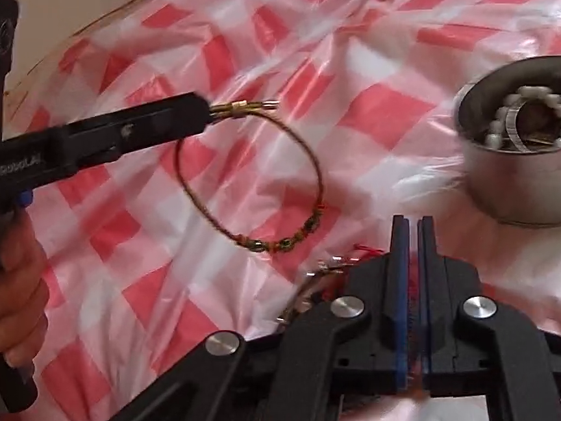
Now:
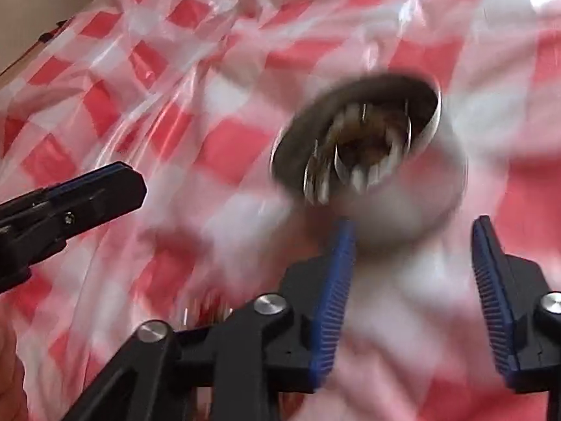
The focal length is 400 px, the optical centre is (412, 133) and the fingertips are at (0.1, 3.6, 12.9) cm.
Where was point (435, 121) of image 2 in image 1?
out of view
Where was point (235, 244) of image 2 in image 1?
[390, 204]
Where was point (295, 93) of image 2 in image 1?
[452, 70]
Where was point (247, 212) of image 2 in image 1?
[404, 174]
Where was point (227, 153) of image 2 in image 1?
[379, 116]
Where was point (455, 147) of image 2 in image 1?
out of view
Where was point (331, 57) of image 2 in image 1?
[489, 41]
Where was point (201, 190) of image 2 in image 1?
[349, 148]
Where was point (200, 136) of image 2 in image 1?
[347, 97]
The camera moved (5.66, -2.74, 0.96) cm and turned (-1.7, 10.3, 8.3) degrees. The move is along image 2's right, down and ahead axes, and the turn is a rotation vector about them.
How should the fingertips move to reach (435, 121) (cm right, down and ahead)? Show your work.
Match in image 1: out of view, so can't triangulate
Depth ≈ 18.1 cm
Right of the camera = (x − centre x) × depth ÷ focal length = (435 − 412) × 18.1 ÷ 400 = 1.0 cm
Down from the camera = (y − centre y) × depth ÷ focal length = (121 − 133) × 18.1 ÷ 400 = -0.5 cm
From the fingertips = (right, down, depth) − fingertips = (1.0, -0.5, 18.1) − (0.1, 3.6, 12.9) = (0.9, -4.1, 5.2) cm
Between the fingers? no
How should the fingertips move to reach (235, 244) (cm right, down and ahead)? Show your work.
Match in image 1: (390, 204)
Lens distortion: too large to triangulate
Depth ≈ 20.9 cm
Right of the camera ≈ -10.2 cm
Down from the camera ≈ 6.4 cm
From the fingertips = (right, down, depth) − fingertips = (-10.2, 6.4, 20.9) − (0.1, 3.6, 12.9) = (-10.3, 2.8, 8.0) cm
Between the fingers? no
